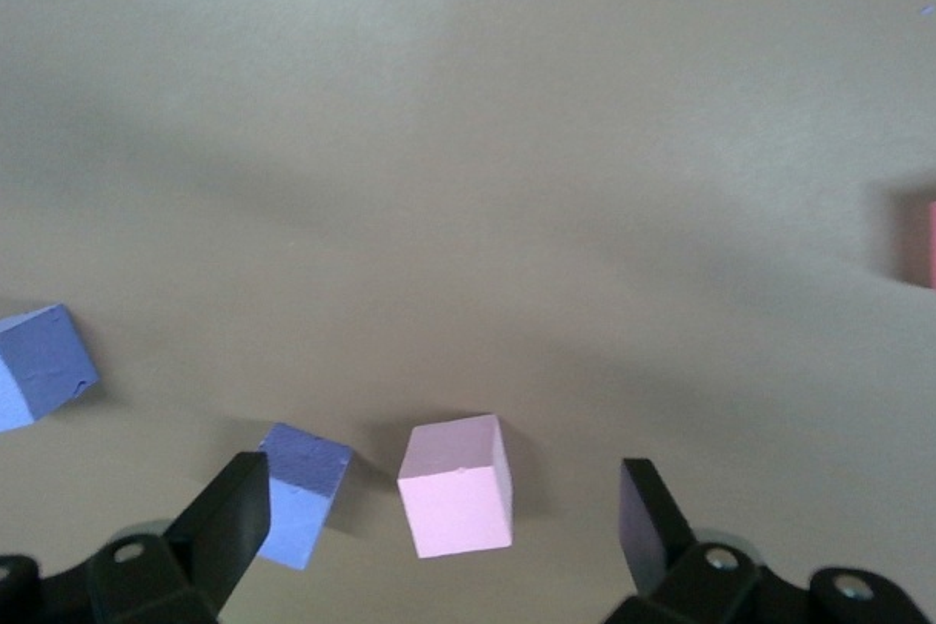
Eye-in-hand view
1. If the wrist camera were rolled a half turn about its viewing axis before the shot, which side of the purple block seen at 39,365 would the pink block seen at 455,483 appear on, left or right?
left
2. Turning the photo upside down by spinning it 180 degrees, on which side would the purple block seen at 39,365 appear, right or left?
right
